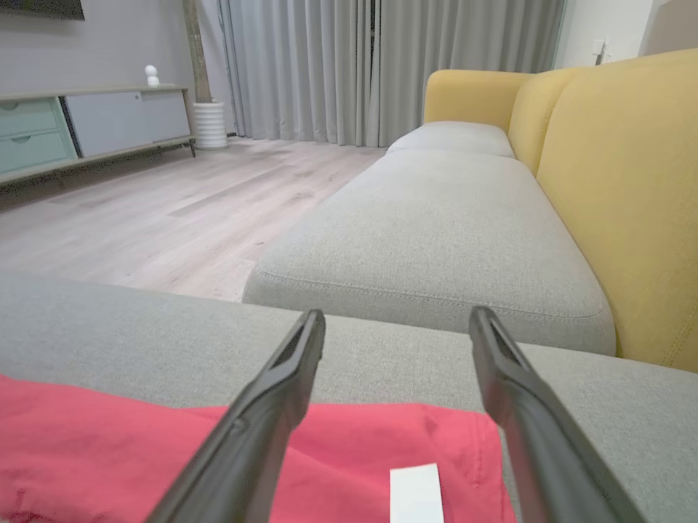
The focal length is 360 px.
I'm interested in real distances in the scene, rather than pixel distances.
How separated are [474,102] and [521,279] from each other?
224.7cm

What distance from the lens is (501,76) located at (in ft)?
7.495

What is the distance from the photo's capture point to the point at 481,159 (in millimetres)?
1202

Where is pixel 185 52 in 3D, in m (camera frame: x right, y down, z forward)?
(-1.327, -1.700, 3.180)

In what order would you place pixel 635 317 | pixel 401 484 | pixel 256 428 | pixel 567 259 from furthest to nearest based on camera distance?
pixel 567 259
pixel 635 317
pixel 401 484
pixel 256 428

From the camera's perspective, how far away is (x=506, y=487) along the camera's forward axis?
18.6 cm

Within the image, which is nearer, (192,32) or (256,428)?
(256,428)

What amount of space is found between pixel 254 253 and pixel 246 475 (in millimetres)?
1372

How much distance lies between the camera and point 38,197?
6.705 ft

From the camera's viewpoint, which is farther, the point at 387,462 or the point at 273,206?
the point at 273,206

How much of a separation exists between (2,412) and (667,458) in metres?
0.426

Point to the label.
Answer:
[416,494]

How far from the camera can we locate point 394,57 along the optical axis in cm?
321.3

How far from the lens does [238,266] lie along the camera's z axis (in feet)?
4.233

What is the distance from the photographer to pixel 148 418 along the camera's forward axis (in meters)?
0.219

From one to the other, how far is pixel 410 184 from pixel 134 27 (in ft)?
9.418

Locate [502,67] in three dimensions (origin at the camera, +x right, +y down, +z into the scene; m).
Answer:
(1.285, -1.632, 2.972)

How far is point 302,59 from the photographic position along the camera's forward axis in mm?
3455
